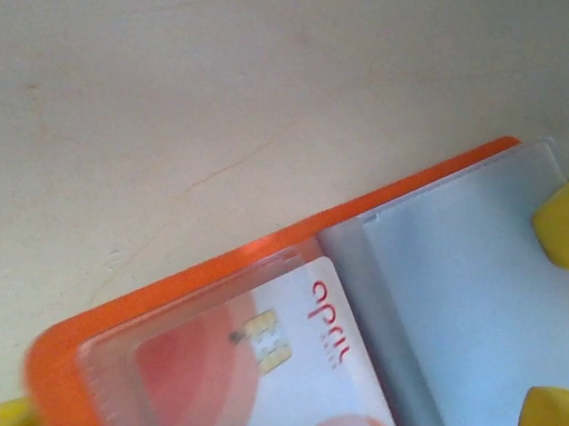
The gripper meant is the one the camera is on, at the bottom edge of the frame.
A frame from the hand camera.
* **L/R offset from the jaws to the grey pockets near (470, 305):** 4.7 cm right
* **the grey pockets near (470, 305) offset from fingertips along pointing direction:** 3.1 cm
